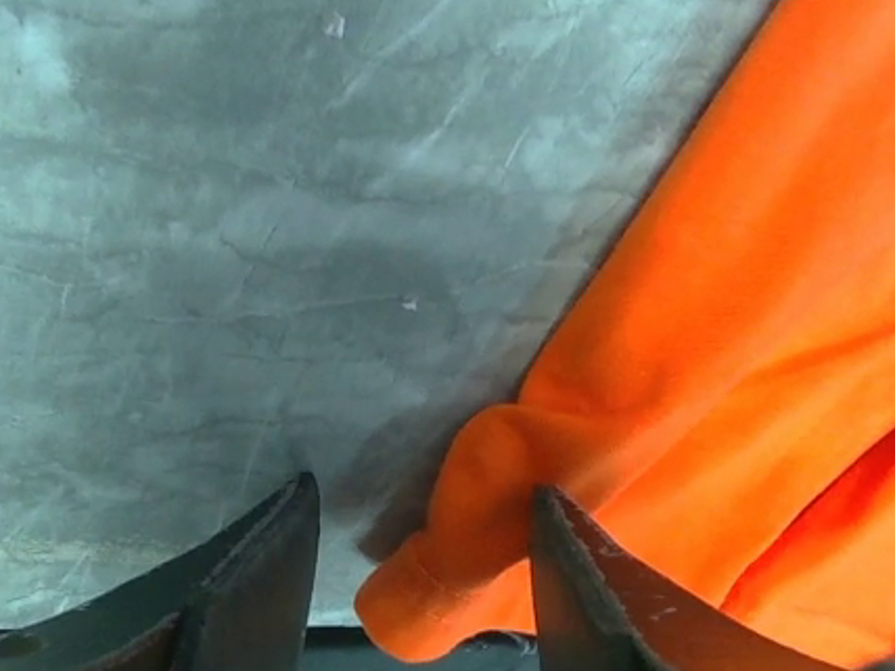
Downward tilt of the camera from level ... 51°
